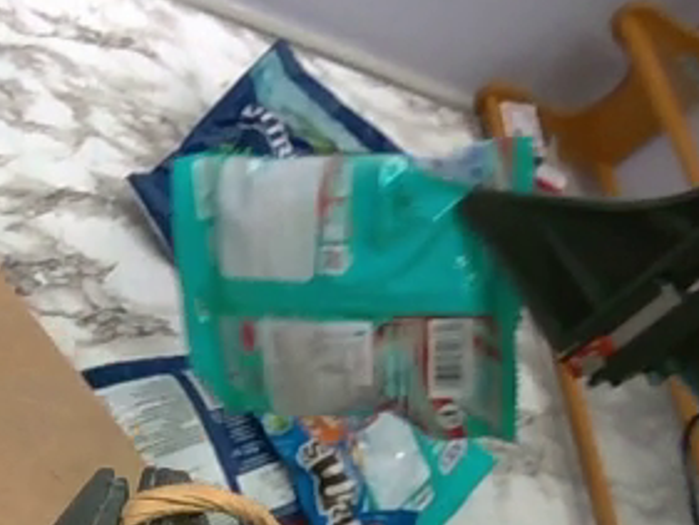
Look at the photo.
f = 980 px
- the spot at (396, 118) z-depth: 92.9 centimetres
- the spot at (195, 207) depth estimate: 48.0 centimetres
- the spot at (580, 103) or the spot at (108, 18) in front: the spot at (108, 18)
